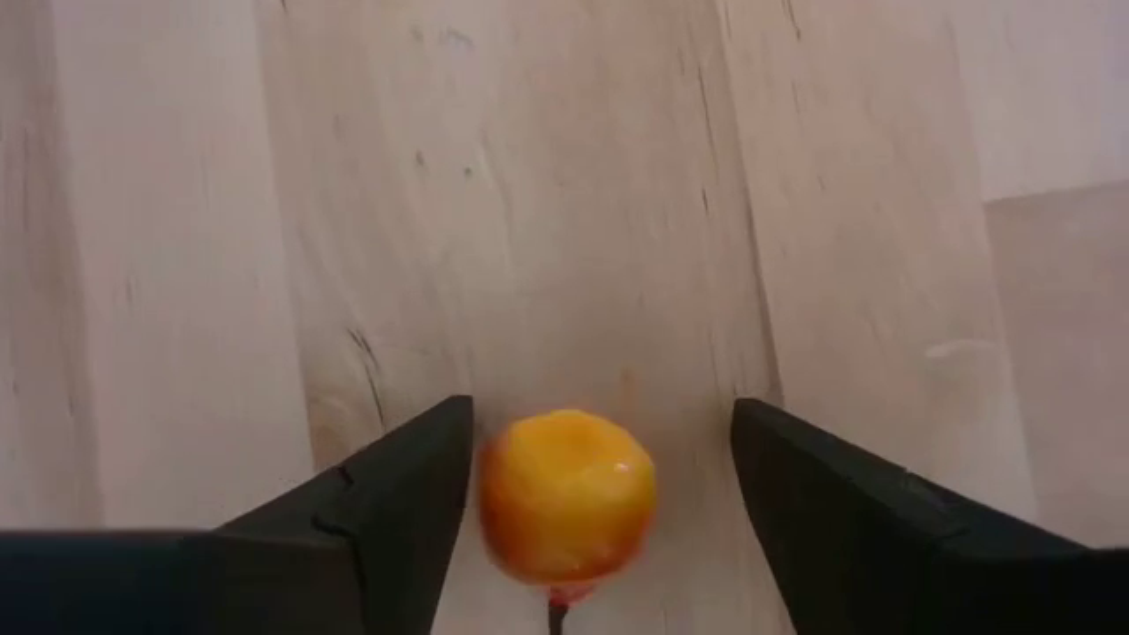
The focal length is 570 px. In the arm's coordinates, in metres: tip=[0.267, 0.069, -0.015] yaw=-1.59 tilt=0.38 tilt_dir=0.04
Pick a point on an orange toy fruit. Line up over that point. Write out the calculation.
Orange toy fruit: at (565, 494)
Going straight down, the gripper lands at: (614, 417)
Offset right in the picture ≈ -0.009 m
Offset up in the picture ≈ -0.008 m
Picture right, in the arm's axes = (cos(yaw), sin(yaw)) = (cos(-1.59), sin(-1.59)) = (-0.019, -1.000)
Picture up, in the arm's axes = (-sin(yaw), cos(yaw)) = (1.000, -0.019)
Move = offset right * picture right + offset up * picture up = -0.009 * (-0.019, -1.000) + (-0.008) * (1.000, -0.019) = (-0.008, 0.009) m
New position = tip + move = (0.267, 0.069) + (-0.008, 0.009) = (0.259, 0.078) m
Length of the move = sqrt((-0.008)^2 + 0.009^2) = 0.012 m
Already lined up (within 0.02 m)? 0.012 < 0.02, so yes
